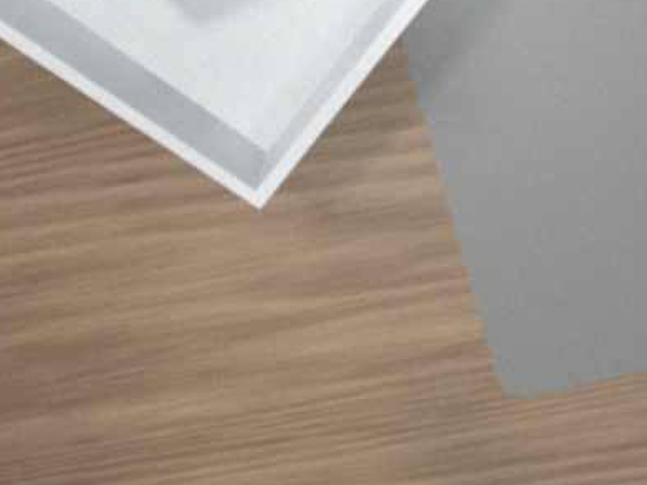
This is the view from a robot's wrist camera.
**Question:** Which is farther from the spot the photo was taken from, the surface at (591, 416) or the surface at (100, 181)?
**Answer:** the surface at (591, 416)

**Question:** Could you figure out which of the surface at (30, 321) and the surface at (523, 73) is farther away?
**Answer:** the surface at (30, 321)

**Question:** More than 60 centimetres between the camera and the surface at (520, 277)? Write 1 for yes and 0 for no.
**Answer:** 0

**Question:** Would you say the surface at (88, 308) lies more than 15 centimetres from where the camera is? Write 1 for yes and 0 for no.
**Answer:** 1

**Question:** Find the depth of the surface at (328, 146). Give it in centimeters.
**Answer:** 23.0 centimetres

